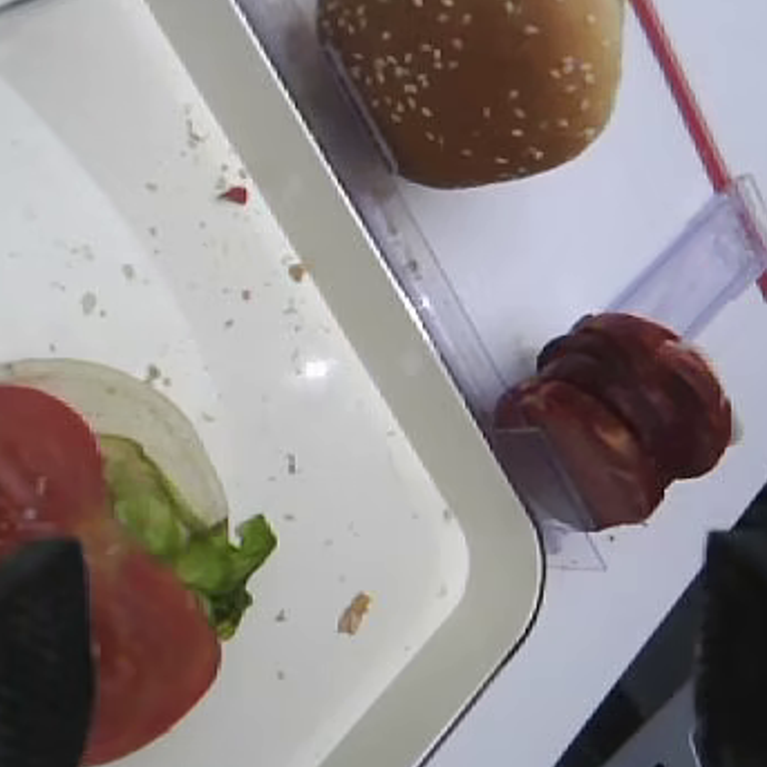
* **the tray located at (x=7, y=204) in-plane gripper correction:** 3.7 inches left; 0.3 inches up.
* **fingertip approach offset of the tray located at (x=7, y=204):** 6.5 inches.
